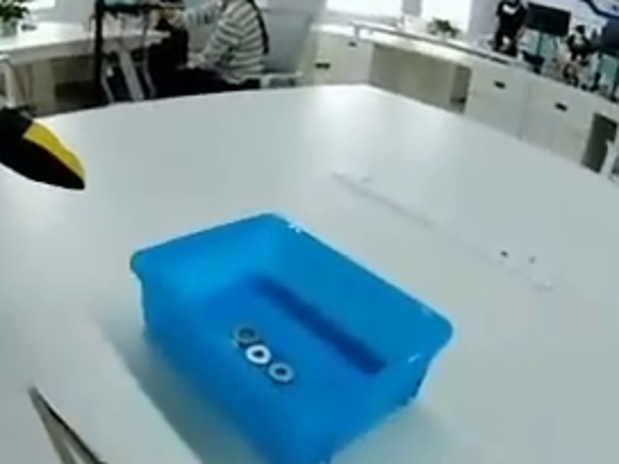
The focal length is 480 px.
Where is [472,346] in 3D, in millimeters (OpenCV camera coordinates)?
(123, 83, 337)

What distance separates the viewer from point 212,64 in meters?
2.232

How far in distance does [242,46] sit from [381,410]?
2242mm

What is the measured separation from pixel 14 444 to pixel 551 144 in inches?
104.71

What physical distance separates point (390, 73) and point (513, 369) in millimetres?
3159

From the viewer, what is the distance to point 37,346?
26.8 cm

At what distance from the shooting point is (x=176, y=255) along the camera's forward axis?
0.307 m

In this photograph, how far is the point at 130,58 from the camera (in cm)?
221.6

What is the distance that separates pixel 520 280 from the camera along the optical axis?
0.435 metres

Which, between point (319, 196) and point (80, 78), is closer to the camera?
point (319, 196)

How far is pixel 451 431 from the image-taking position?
0.860ft

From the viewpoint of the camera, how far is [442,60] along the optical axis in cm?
302.9

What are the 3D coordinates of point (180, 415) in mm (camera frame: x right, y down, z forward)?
(-69, 101, 245)

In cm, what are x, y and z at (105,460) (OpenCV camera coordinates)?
(-10.1, 11.6, 20.8)

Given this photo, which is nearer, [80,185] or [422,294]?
[80,185]

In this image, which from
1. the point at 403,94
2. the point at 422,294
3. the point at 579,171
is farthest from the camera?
the point at 403,94

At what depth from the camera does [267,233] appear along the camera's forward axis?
358 mm

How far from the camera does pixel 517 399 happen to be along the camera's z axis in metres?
0.291

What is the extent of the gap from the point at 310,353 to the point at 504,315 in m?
0.182

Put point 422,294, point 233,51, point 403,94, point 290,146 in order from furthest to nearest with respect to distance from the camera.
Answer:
point 403,94 → point 233,51 → point 290,146 → point 422,294

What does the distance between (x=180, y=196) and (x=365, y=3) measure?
519.3 cm

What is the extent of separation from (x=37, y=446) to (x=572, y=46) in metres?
5.022
